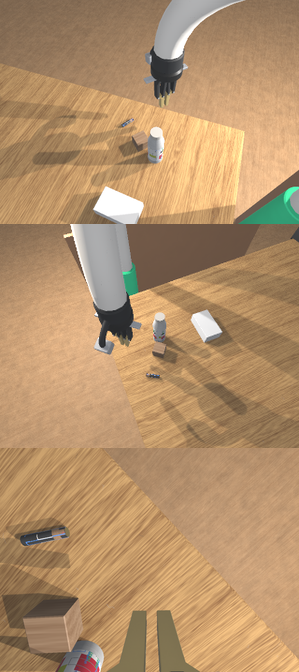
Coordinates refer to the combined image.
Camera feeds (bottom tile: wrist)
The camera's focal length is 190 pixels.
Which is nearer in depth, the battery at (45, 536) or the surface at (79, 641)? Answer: battery at (45, 536)
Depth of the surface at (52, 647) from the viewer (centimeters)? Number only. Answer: 17.9
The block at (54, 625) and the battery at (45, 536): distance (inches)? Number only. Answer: 3.3
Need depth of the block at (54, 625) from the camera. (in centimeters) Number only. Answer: 17.4
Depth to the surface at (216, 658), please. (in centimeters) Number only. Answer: 22.8
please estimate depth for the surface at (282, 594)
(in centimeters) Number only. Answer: 113.1
